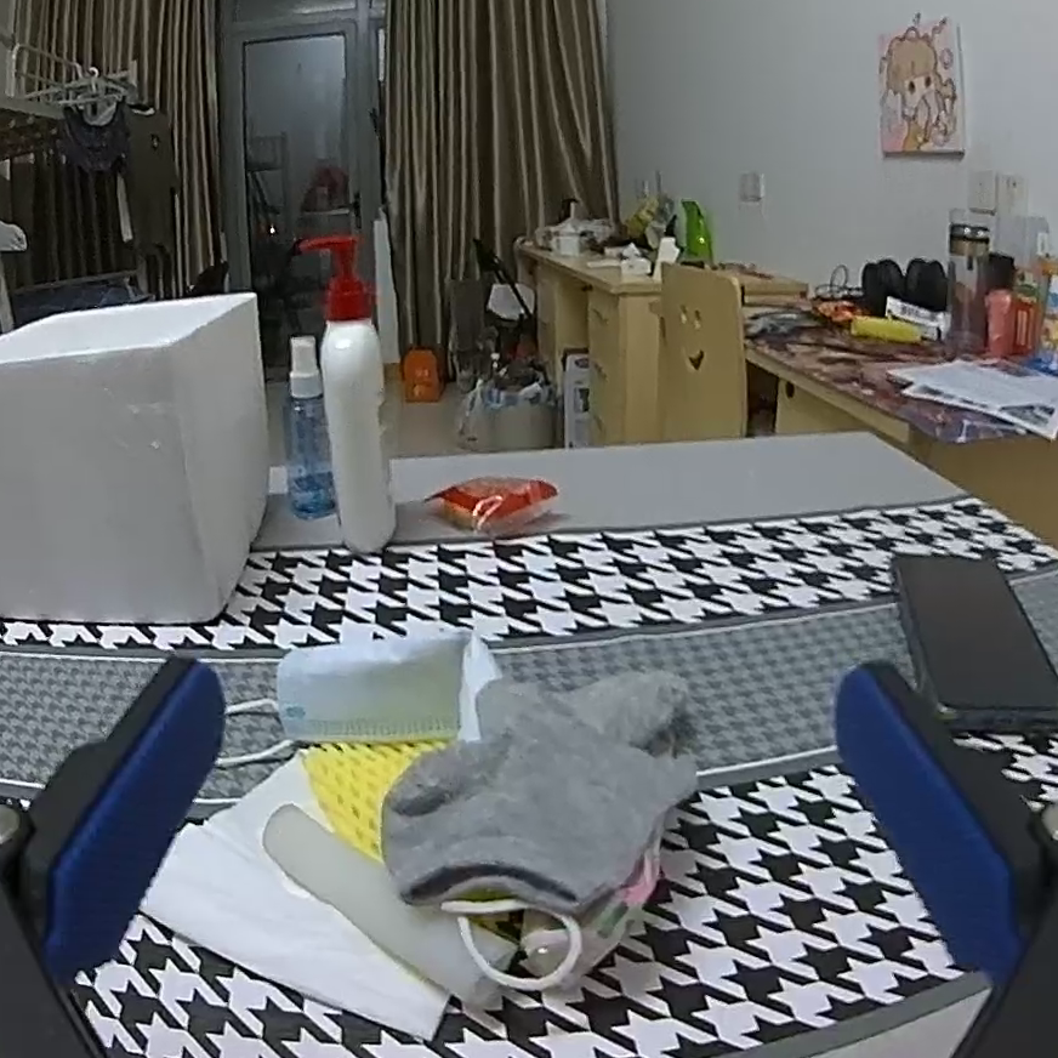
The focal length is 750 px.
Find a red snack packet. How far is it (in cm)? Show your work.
Position in the image: (498, 502)
Endpoints: (430, 504), (550, 504)
Apparent span = 550 − 430 = 120 px
True span ≈ 8.4 cm
Distance from the camera = focal length × true span ÷ apparent span = 750 × 8.4 ÷ 120 = 52.5 cm
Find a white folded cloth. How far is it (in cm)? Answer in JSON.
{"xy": [285, 919], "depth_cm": 19.9}
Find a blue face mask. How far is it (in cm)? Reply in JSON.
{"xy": [376, 688], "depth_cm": 27.9}
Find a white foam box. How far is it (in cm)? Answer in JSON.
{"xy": [109, 458], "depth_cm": 34.5}
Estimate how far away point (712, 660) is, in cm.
35.2
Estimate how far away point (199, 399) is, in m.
0.369
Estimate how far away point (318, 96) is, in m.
3.616
